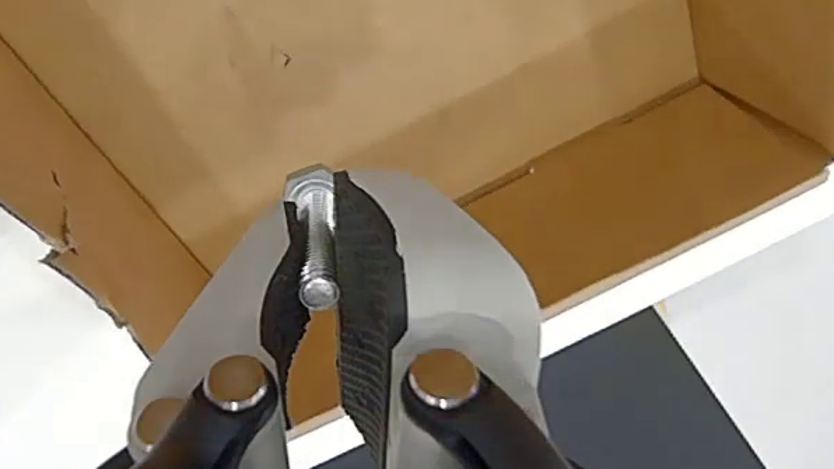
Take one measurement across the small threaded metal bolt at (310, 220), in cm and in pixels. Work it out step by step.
True size ≈ 2.7 cm
Edges: (308, 168), (315, 310)
Size in the image = √((315 - 308)² + (310 - 168)²) = 142 px
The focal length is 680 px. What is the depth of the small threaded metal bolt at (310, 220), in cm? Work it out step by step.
Distance = focal length · true size / size in the image = 680 · 2.7 / 142 = 12.9 cm
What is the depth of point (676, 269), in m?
0.315
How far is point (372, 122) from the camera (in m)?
0.238
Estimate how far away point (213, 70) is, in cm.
21.6
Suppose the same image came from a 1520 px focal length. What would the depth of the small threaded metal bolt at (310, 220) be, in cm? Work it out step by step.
Distance = focal length · true size / size in the image = 1520 · 2.7 / 142 = 28.9 cm
